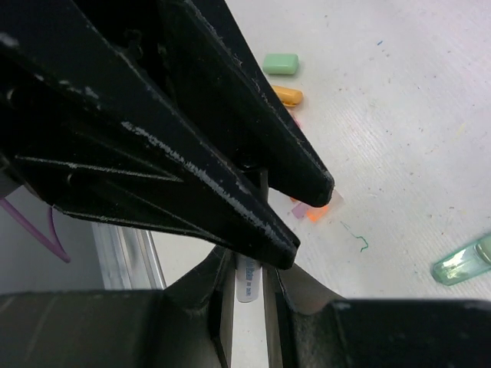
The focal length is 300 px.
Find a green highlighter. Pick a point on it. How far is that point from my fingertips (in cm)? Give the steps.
Where the fingertips would meet: at (248, 225), depth ≈ 14.9 cm
Green highlighter: at (277, 63), depth ≈ 35.0 cm
Forward = object depth - fingertip depth = 35.0 - 14.9 = 20.1 cm
Right of the fingertips ≈ 3.1 cm
Down from the fingertips ≈ -16.4 cm
Distance = √(forward² + right² + down²) = √(20.1² + 3.1² + (-16.4)²) = 26.1 cm
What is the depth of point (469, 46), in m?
0.28
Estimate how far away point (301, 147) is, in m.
0.09
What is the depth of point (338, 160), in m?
0.31
